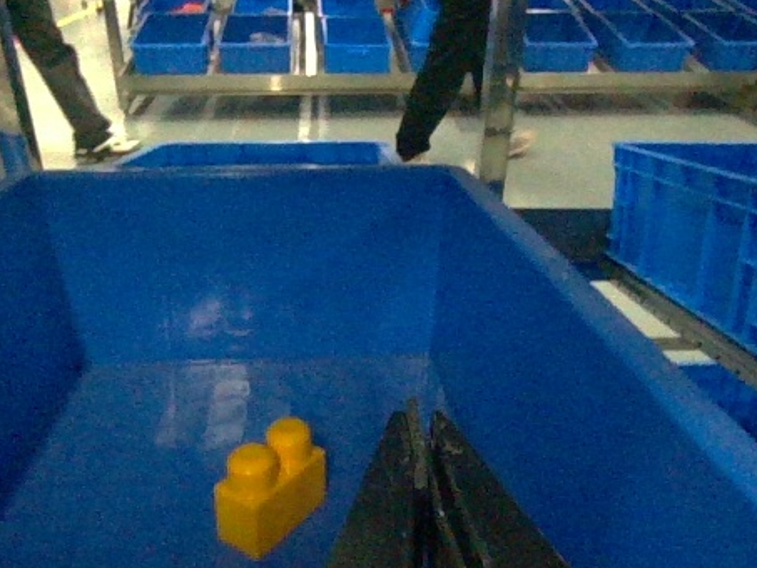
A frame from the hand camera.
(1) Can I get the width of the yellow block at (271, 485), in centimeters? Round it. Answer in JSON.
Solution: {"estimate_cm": 7}
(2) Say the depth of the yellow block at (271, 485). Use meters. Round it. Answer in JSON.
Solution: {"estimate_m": 0.37}
